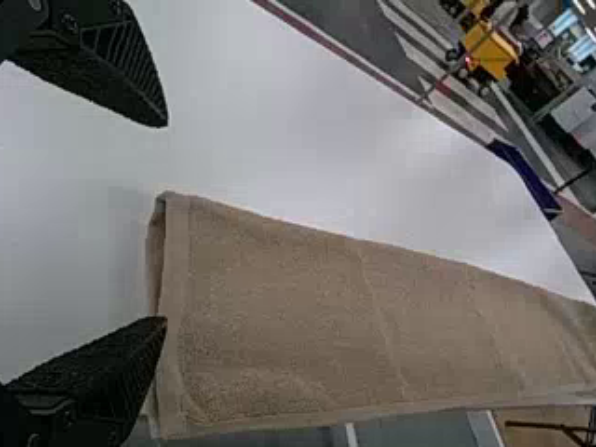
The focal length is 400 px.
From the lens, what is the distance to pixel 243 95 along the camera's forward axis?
1.501ft

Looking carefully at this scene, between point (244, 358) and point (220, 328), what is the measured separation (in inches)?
1.03

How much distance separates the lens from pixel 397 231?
0.486 meters

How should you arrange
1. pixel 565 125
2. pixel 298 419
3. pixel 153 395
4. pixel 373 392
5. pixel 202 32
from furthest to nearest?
pixel 565 125, pixel 202 32, pixel 373 392, pixel 298 419, pixel 153 395

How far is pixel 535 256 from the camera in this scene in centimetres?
72.8

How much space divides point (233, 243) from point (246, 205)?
0.184 ft

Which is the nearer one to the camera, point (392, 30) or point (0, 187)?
point (0, 187)

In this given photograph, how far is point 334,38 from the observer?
330.1 cm

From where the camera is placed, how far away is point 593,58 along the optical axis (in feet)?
20.309

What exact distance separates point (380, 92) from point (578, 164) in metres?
7.496

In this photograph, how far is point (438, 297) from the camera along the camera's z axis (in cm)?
44.6

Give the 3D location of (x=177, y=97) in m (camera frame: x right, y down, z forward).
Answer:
(-0.113, -0.120, 0.390)

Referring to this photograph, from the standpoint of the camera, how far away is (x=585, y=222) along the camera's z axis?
16.809 feet

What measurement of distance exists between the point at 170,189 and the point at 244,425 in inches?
7.13

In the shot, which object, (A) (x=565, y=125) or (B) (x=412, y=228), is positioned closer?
(B) (x=412, y=228)

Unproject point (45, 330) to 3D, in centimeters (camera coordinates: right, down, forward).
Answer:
(-13.3, 5.7, 22.1)

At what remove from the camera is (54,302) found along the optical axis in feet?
0.758

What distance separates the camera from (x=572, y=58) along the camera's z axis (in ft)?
20.679

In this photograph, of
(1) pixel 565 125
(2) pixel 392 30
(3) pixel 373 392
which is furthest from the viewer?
(1) pixel 565 125

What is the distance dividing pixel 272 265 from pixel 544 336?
436 millimetres

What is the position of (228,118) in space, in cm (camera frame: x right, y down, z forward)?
(-7.1, -10.8, 41.8)

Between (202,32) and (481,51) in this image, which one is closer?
(202,32)

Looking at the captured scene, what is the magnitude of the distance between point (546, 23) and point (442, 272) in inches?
307.14
